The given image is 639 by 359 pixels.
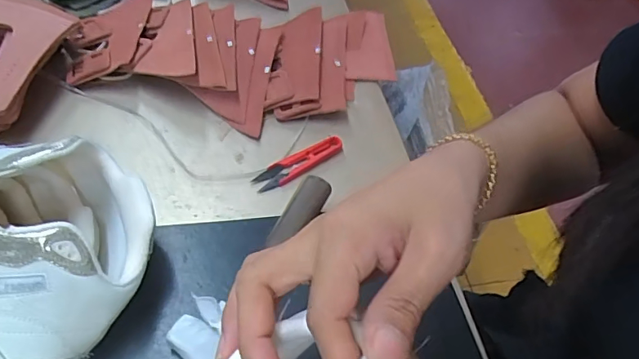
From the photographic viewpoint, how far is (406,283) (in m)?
0.20

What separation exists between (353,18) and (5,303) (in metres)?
0.51

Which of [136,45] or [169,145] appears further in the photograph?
[136,45]

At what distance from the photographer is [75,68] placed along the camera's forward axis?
51.8 centimetres

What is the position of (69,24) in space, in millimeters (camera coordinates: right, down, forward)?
(-265, -164, 482)

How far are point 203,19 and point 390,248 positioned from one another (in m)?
0.45

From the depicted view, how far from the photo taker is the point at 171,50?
1.687 feet

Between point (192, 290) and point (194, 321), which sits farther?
point (192, 290)

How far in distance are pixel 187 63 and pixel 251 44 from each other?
86mm

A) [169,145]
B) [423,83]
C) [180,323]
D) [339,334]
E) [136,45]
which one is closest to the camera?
[339,334]

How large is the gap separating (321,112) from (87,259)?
0.970 ft

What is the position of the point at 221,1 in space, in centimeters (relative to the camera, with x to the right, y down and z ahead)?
(-13.5, -24.6, 63.7)

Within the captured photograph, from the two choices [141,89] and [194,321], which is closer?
[194,321]

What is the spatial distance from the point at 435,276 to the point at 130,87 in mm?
430

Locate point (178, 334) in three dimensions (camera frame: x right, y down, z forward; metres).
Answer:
(-0.098, 0.108, 0.326)

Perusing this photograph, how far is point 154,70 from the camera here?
0.50m

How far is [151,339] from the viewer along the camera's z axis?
342 millimetres

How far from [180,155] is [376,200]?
305mm

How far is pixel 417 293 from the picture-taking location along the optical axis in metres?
0.20

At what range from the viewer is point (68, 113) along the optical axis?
48.2 cm

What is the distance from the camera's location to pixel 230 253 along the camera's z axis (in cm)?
39.2

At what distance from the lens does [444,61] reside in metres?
1.78

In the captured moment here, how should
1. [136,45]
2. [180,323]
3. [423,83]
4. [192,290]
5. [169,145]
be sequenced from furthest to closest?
[423,83], [136,45], [169,145], [192,290], [180,323]
